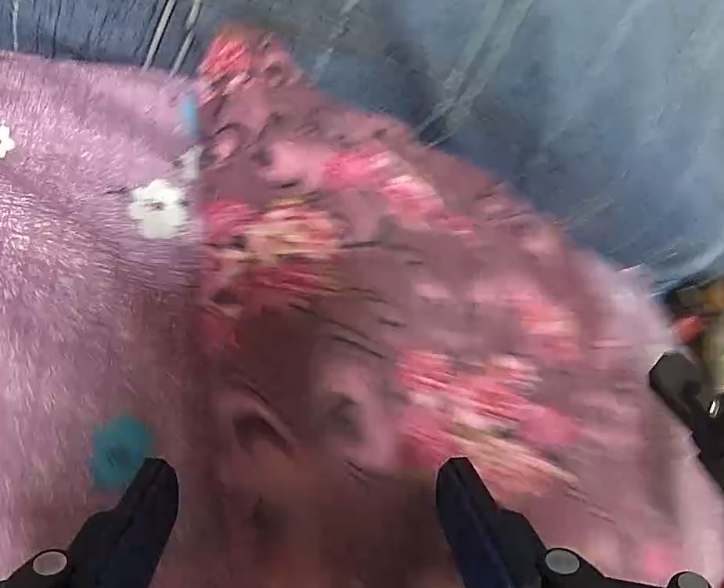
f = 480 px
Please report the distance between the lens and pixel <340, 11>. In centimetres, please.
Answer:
About 21.0 centimetres from the camera.
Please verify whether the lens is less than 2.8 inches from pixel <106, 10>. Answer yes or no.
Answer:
No.
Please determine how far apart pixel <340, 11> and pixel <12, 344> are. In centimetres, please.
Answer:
Roughly 20.4 centimetres in a straight line.
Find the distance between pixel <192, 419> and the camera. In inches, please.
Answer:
About 5.6 inches from the camera.
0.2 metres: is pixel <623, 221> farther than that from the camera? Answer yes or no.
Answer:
Yes.
